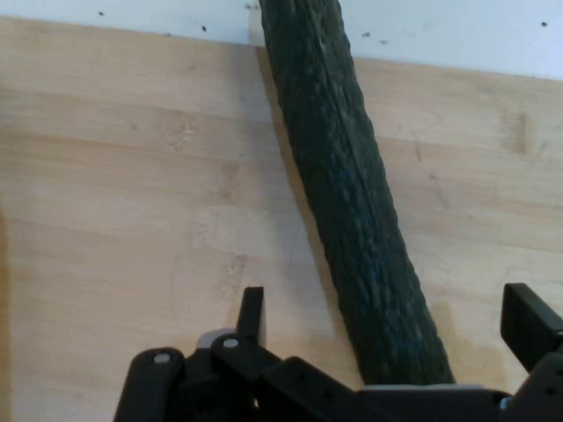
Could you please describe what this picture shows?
A long, dark green cucumber lies on a light wooden surface with a white speckled area behind it, and black gripper parts are visible at the bottom of the view.
What's the distance to the cucumber @ <343, 176> from the camera position (centimetres)? Roughly is fine. Spell it out.
twenty-four centimetres
Find the depth of point <208, 78>. [centimetres] Roughly is fine. Spell it out.
thirty-one centimetres
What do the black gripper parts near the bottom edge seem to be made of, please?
Probably black plastic, with metal screws
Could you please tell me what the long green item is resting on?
A light wooden surface
